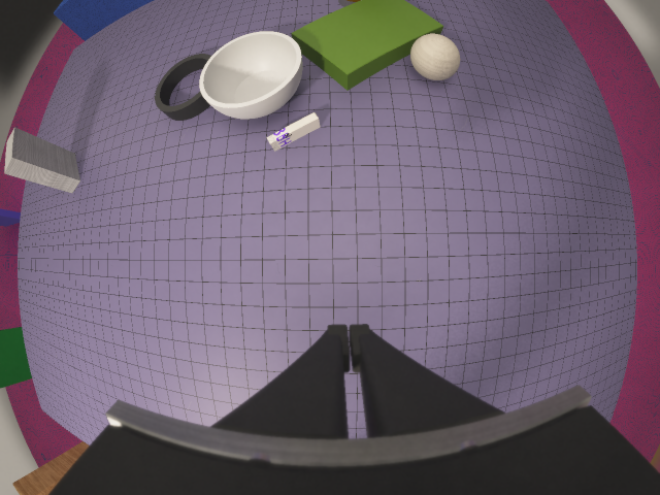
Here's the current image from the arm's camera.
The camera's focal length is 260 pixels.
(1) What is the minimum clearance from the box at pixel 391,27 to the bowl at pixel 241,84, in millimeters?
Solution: 22mm
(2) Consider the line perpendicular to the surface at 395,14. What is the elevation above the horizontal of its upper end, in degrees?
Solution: 90°
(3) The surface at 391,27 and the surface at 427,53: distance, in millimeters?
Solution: 69mm
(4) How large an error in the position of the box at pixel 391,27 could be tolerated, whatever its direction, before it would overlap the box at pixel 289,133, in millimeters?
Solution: 52mm
